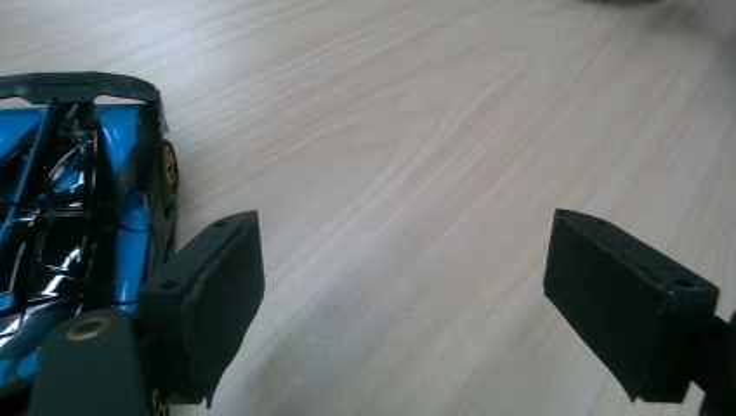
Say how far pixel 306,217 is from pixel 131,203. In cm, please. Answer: 6.4 cm
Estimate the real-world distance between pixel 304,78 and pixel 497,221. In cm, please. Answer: 12.5 cm
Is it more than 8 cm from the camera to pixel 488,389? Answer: Yes
